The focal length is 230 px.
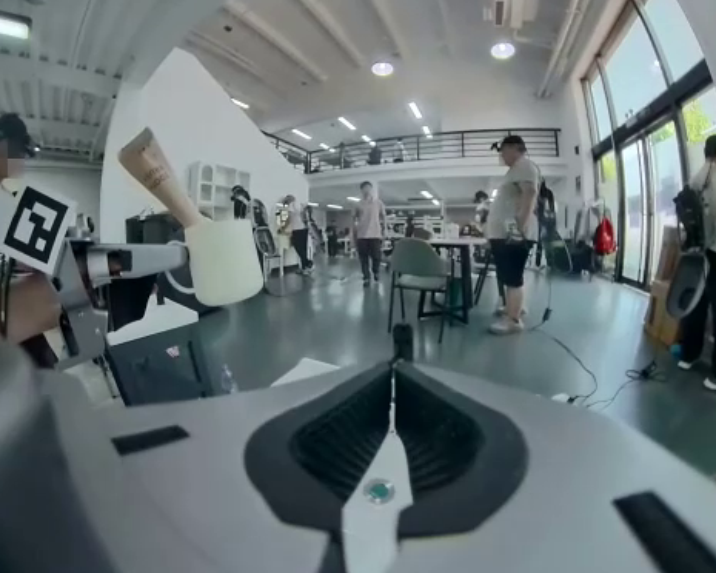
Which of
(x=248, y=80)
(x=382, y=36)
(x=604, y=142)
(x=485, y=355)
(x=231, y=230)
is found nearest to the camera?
(x=231, y=230)

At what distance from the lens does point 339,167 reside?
707.7cm

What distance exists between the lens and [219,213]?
10.973 feet

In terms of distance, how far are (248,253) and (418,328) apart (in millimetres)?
1909

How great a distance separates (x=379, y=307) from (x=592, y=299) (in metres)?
2.886

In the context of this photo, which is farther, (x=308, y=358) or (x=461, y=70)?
(x=461, y=70)

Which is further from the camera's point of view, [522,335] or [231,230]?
[522,335]

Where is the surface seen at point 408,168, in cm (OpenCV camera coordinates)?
(136.4, -328.5, 584.9)

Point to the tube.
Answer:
(156, 180)

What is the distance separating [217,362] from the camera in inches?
60.77

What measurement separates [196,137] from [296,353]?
11.478 feet

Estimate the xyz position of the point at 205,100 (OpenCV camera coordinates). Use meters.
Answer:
(-2.548, -2.760, 2.729)

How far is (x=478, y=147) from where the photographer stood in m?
5.062

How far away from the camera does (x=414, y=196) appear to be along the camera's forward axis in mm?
7149

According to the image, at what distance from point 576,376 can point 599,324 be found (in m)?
1.142

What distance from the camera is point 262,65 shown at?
5080 millimetres

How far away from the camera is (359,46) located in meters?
4.716

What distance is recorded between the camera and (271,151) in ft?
13.548
